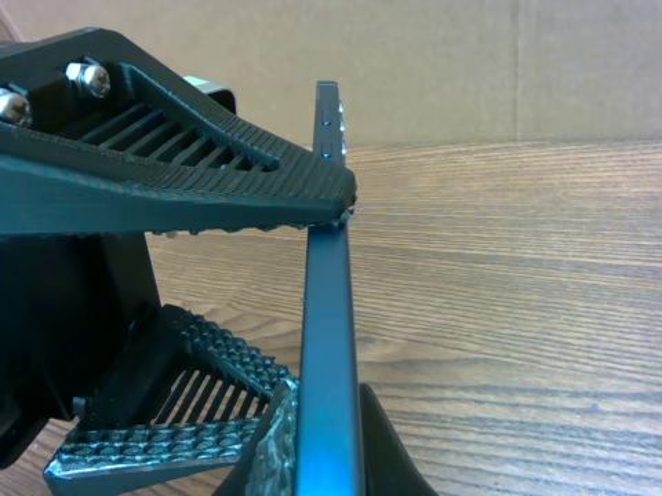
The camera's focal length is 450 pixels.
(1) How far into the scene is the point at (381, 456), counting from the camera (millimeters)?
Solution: Close to 65 mm.
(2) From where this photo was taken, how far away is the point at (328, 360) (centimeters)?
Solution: About 6.9 cm from the camera.
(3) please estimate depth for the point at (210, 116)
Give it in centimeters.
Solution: Around 9.6 cm.
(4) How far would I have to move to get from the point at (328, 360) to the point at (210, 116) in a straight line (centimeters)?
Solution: My estimate is 5.9 cm.
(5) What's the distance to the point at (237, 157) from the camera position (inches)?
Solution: Estimated at 3.6 in.
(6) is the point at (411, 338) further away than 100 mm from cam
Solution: yes
